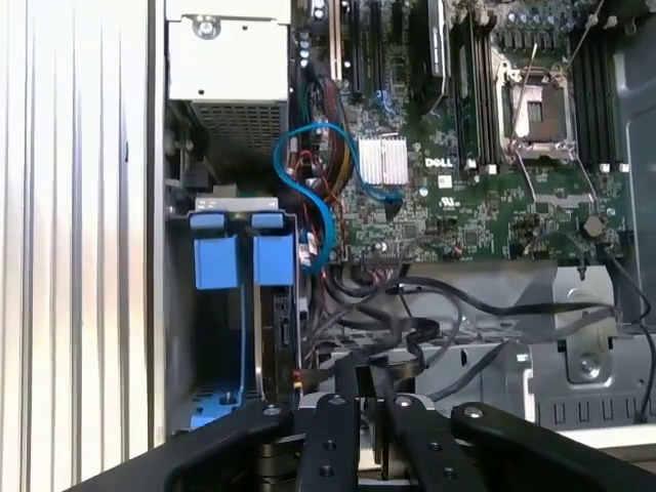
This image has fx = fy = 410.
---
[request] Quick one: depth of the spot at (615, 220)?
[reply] Looks like 15.5 inches.
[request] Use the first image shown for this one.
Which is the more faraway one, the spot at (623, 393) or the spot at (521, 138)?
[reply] The spot at (521, 138) sits farther back.
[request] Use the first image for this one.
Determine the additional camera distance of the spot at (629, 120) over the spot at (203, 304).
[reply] 3.5 inches more distance.
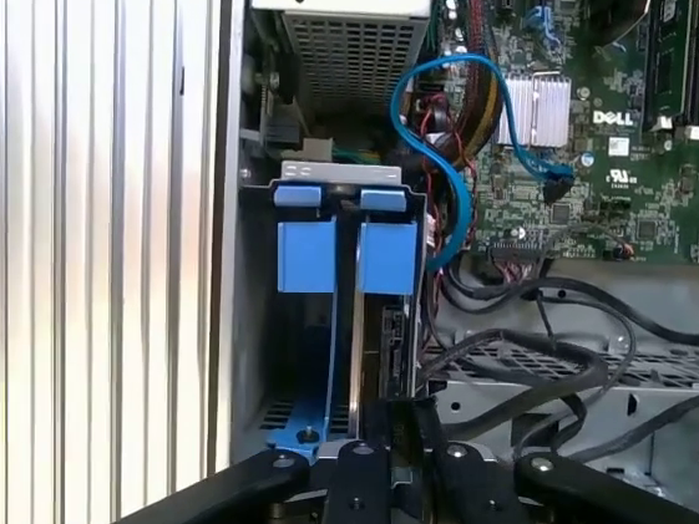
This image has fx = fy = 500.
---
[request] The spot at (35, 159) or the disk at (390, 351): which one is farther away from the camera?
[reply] Probably the spot at (35, 159).
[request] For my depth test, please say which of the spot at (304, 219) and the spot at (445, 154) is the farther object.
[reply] That would be the spot at (445, 154).
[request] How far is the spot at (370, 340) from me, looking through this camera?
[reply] Close to 7.5 inches.
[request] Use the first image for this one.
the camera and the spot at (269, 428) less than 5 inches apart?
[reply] yes
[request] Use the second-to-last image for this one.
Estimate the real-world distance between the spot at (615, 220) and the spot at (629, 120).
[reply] approx 3.9 inches
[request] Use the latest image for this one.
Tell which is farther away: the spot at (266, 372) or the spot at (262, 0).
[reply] The spot at (266, 372) is further away.
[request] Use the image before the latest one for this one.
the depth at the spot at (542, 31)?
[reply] Close to 15.6 inches.
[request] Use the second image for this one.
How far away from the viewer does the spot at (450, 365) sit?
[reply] About 10.6 inches.
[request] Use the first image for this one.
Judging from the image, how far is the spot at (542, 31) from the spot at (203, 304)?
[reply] ~16.2 inches
